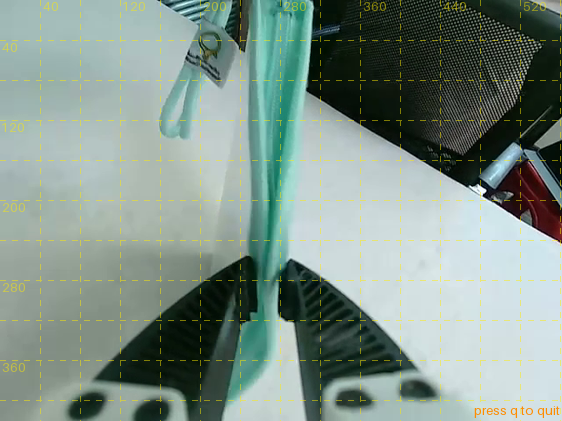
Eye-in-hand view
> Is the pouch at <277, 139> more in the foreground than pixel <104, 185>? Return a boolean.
True
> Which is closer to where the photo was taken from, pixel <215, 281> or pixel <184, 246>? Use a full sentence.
Of pixel <215, 281> and pixel <184, 246>, the lower depth value goes to pixel <215, 281>.
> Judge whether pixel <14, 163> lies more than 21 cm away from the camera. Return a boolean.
True
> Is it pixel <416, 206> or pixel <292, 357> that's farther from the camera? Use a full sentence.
Seen from the camera, of pixel <416, 206> and pixel <292, 357> the further one is pixel <416, 206>.
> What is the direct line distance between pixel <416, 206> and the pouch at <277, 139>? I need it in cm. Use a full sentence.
The direct distance between pixel <416, 206> and the pouch at <277, 139> works out to 28.6 cm.
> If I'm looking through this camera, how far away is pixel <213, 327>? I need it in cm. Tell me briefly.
Measured from the camera, pixel <213, 327> is 9.9 cm away.
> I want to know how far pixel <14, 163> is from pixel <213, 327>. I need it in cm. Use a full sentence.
Measured in 3D, the distance from pixel <14, 163> to pixel <213, 327> is 27.8 cm.
